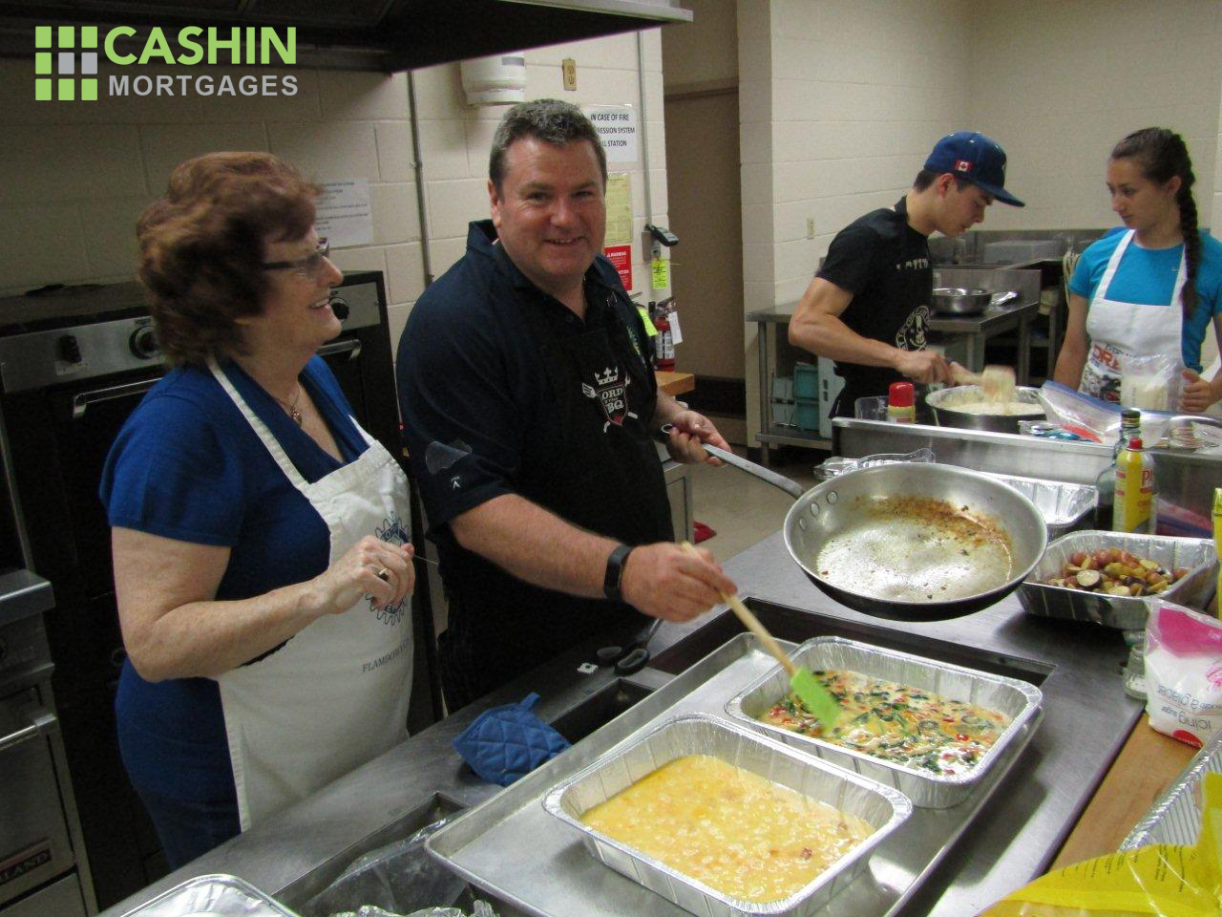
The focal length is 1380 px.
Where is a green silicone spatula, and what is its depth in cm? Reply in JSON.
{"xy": [795, 673], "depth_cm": 153.4}
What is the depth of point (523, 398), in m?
1.776
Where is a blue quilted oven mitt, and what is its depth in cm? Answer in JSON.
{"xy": [509, 742], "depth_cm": 150.8}
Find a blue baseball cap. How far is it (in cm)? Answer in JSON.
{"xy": [973, 162], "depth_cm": 267.4}
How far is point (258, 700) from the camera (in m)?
1.626
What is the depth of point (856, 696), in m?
1.628
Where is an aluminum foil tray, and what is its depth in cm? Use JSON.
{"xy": [902, 673], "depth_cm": 164.5}
